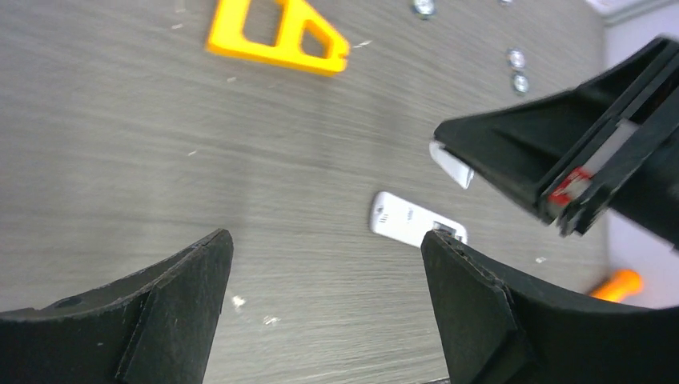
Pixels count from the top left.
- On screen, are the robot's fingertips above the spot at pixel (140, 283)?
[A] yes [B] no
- A
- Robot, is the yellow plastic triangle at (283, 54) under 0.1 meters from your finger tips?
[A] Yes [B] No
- B
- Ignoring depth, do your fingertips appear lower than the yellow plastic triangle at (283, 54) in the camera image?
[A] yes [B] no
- A
